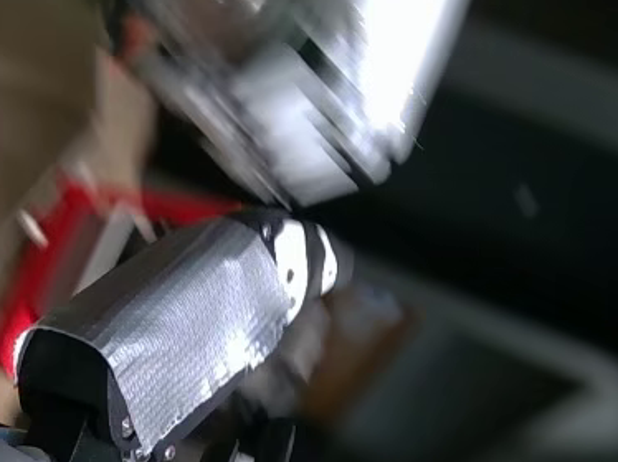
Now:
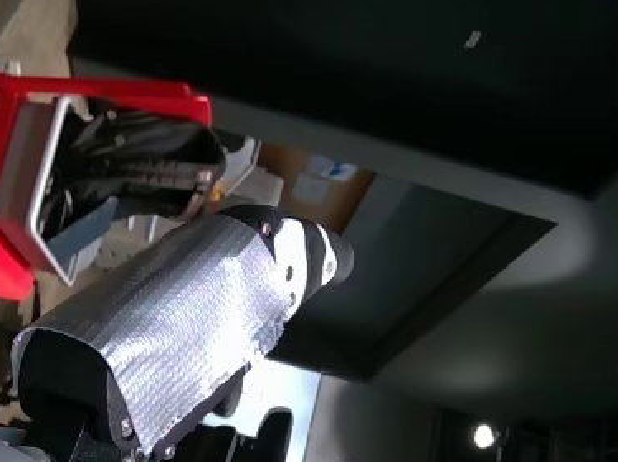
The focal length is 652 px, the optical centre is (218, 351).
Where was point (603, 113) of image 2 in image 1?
out of view
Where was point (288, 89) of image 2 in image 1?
[341, 225]
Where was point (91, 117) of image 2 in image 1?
[148, 231]
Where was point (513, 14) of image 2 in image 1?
[566, 183]
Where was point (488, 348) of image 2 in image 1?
out of view
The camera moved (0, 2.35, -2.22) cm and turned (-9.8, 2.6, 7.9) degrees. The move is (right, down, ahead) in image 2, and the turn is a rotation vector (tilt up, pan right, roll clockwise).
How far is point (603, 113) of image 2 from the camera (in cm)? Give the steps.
In image 1: out of view, so can't triangulate
Estimated depth ≈ 262.9 cm
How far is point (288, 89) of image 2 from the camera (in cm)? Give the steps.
In image 1: (341, 225)
Lens distortion: small
Without the rotation = (341, 225) rotated by (9.8, -2.6, -7.9) degrees = (289, 91)
Parallax in y = 91 - 89 = 2 px, too small to triangulate
Estimated depth ≈ 306.7 cm
